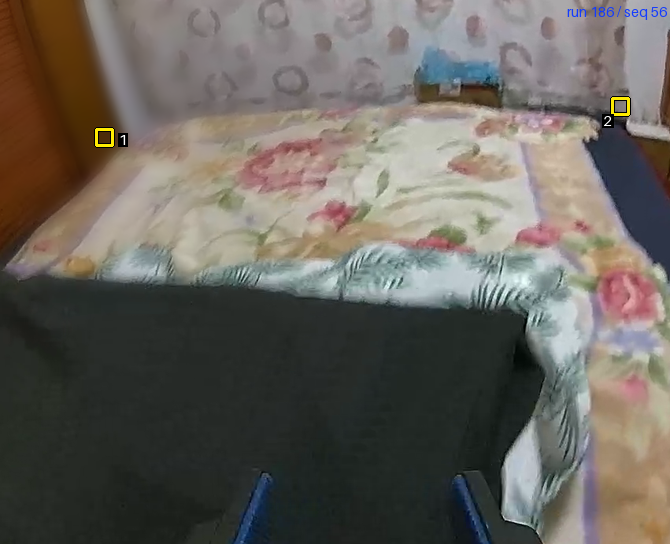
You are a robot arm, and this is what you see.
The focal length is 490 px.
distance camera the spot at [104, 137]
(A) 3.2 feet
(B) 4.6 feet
(B)
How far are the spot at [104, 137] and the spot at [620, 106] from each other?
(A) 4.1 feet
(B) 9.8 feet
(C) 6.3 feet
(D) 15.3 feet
(C)
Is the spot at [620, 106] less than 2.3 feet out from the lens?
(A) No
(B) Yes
(A)
